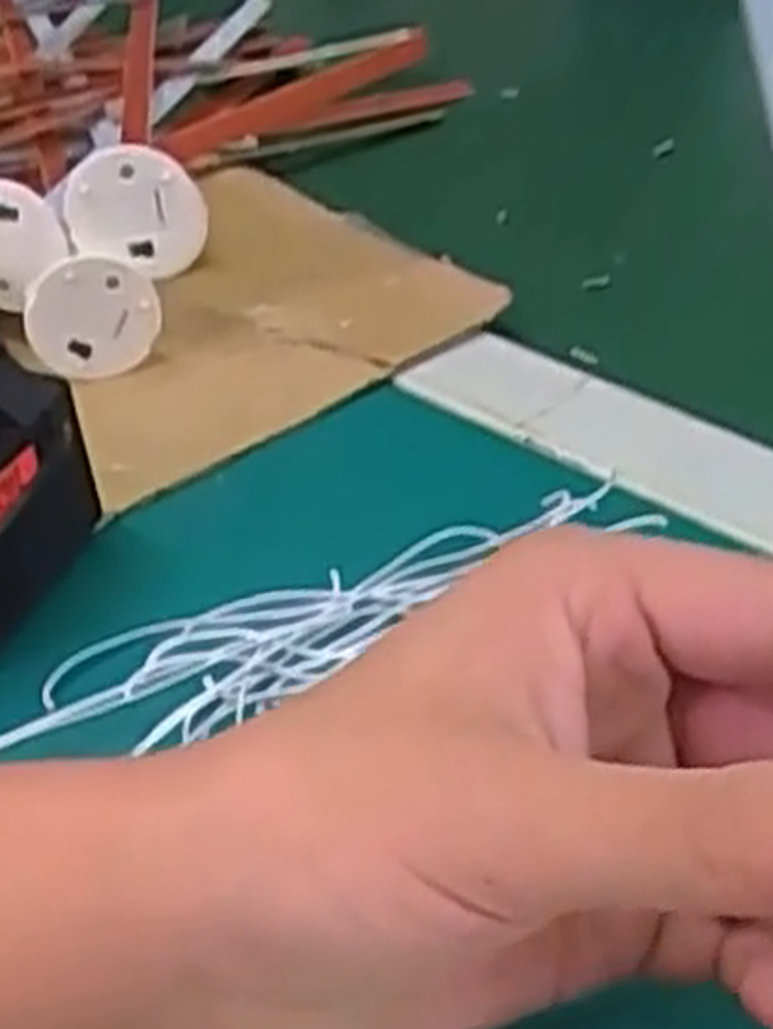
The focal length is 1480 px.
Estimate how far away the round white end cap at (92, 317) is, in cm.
43.7
